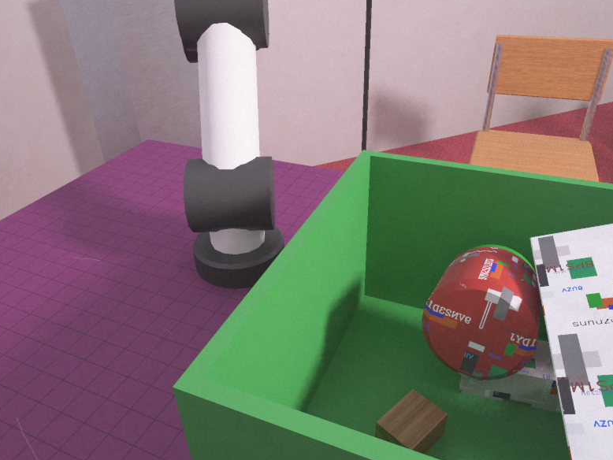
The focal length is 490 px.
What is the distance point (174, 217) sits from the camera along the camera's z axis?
70.3 cm

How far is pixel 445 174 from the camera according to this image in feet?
1.423

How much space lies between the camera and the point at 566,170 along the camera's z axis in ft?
5.863

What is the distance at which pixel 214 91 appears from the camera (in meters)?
0.518

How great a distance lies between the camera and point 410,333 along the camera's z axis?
49.1cm

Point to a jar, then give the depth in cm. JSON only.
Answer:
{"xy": [484, 313], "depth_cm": 34.7}

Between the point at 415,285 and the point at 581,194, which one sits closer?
the point at 581,194

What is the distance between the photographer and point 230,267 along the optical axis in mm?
544

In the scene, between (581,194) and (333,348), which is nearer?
(581,194)

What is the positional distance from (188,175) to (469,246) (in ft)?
0.961

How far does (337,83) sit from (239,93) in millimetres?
2349

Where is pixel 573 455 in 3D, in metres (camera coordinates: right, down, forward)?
(0.131, 0.111, 0.242)

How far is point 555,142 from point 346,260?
188.2 cm

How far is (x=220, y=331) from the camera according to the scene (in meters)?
0.265

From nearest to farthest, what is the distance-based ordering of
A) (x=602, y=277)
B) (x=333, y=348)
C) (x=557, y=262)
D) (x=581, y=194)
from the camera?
(x=602, y=277) → (x=557, y=262) → (x=581, y=194) → (x=333, y=348)

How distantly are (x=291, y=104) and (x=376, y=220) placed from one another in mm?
2326

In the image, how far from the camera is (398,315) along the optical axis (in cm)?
51.4

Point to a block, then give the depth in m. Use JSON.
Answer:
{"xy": [412, 423], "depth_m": 0.375}

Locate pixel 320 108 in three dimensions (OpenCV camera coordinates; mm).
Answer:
(78, -692, 2789)
